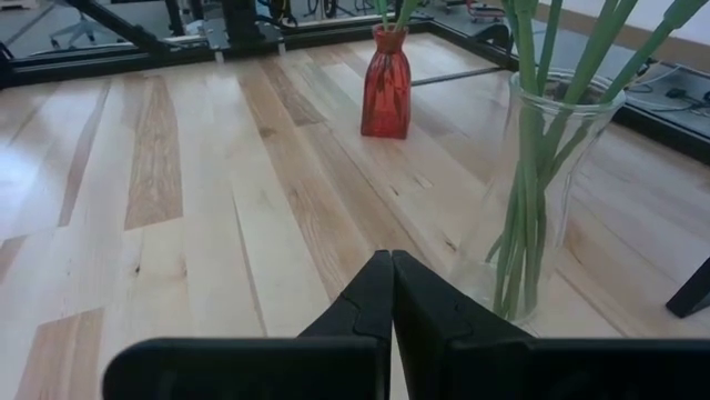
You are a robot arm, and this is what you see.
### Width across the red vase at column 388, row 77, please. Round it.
About 5 cm

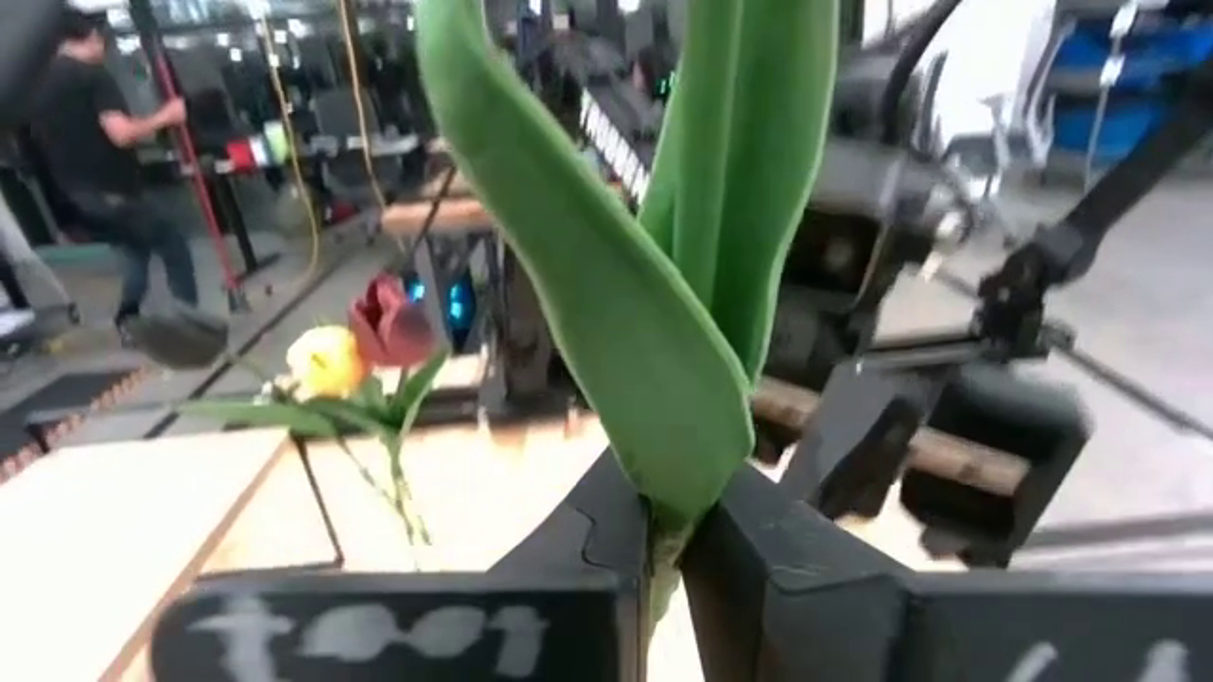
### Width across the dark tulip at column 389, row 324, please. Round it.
About 3 cm

